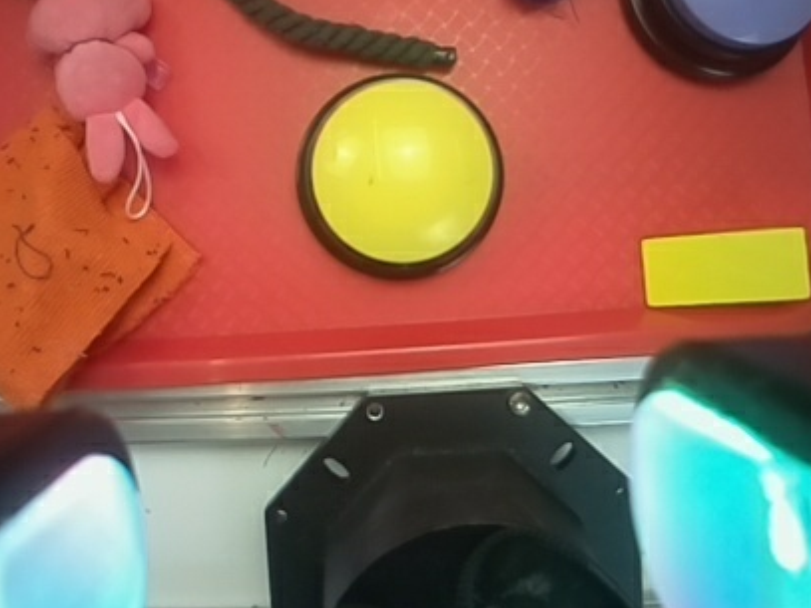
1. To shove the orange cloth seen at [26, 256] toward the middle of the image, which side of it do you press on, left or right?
left
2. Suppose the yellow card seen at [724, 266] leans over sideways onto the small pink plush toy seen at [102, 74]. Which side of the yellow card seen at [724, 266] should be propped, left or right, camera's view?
left
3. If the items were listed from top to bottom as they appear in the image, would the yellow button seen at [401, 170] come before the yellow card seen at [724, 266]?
yes
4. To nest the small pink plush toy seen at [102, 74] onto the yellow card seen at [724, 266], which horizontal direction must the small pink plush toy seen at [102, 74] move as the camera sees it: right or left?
right
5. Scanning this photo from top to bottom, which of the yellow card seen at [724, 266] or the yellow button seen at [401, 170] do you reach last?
the yellow card
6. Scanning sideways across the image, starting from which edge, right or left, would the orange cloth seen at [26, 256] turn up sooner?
left
